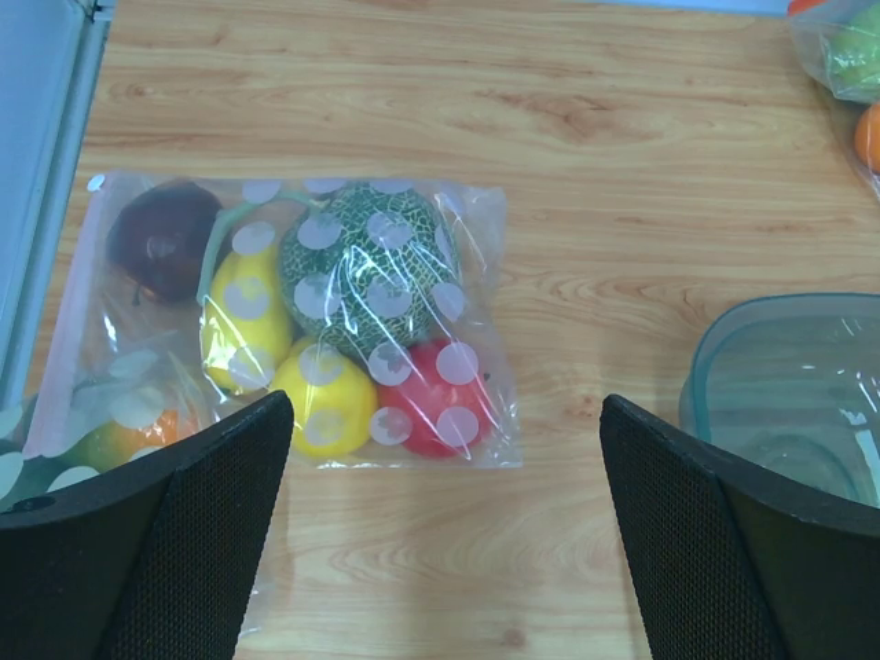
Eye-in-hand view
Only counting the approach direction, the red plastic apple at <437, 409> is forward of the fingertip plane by 4 in.
